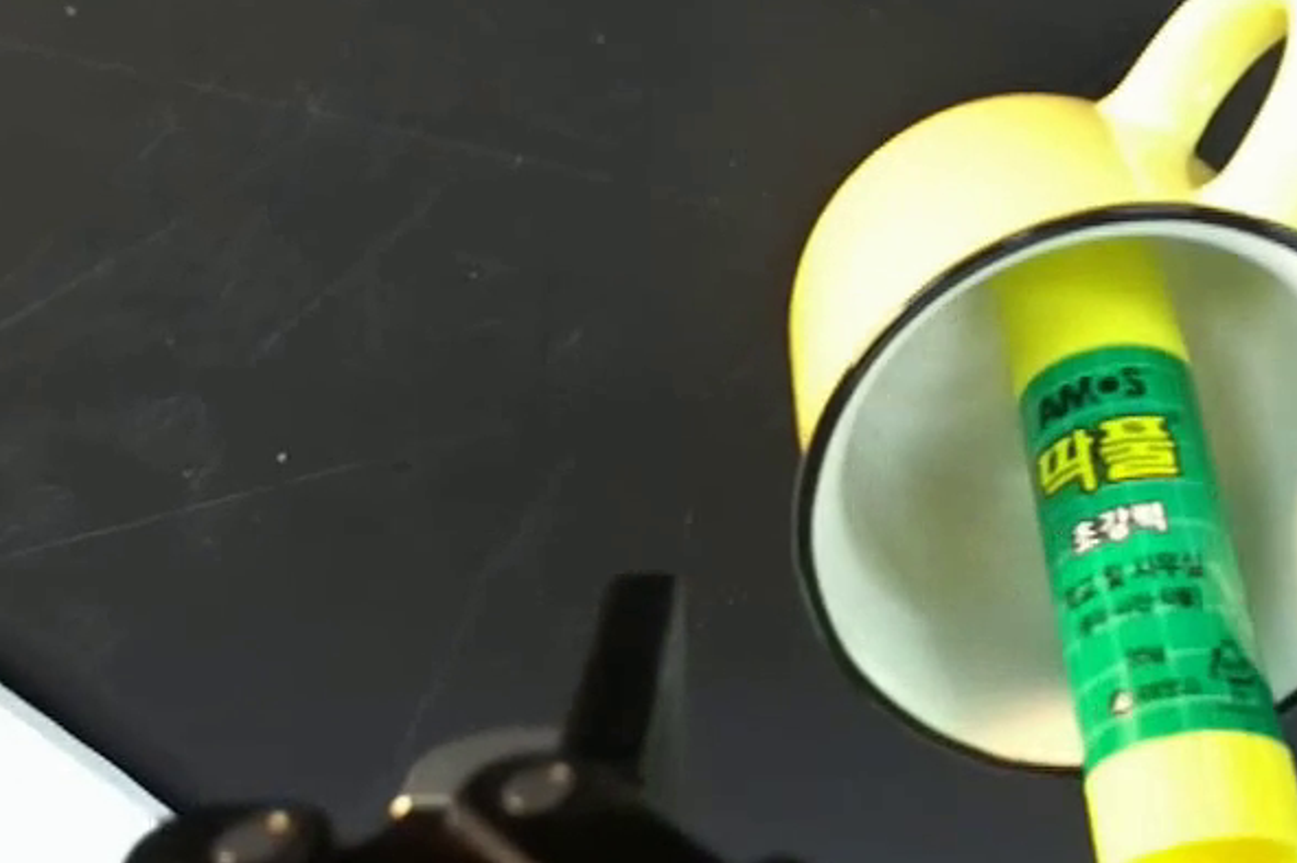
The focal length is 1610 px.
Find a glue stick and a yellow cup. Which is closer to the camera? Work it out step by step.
Glue stick: pixel (1201, 833), depth ≈ 21.5 cm
Yellow cup: pixel (1026, 176), depth ≈ 24.8 cm
Depths: 21.5 < 24.8
Answer: glue stick
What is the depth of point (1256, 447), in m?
0.27
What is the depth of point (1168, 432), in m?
0.25
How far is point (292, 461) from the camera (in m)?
0.32
